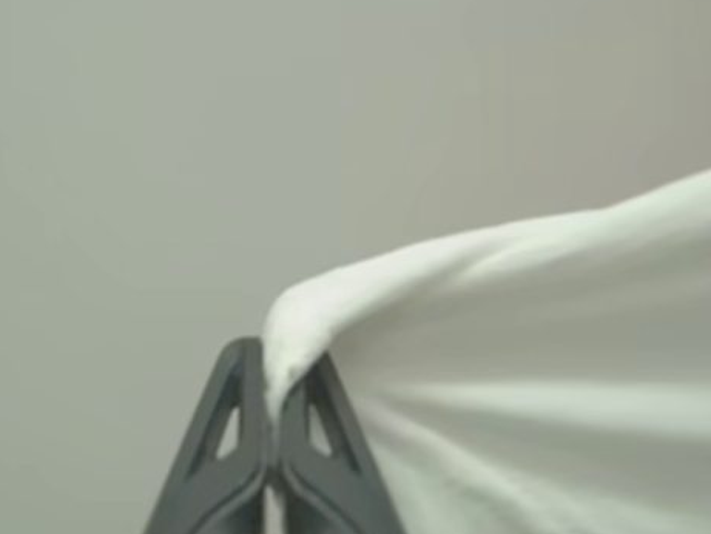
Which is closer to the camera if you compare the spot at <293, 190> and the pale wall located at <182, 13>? The pale wall located at <182, 13>.
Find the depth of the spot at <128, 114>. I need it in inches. ~9.0in.
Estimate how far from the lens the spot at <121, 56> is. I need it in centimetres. ~22.2cm.
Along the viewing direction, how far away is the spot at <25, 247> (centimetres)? ~22.8cm.
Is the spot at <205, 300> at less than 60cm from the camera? Yes.
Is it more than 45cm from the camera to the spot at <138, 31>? No.
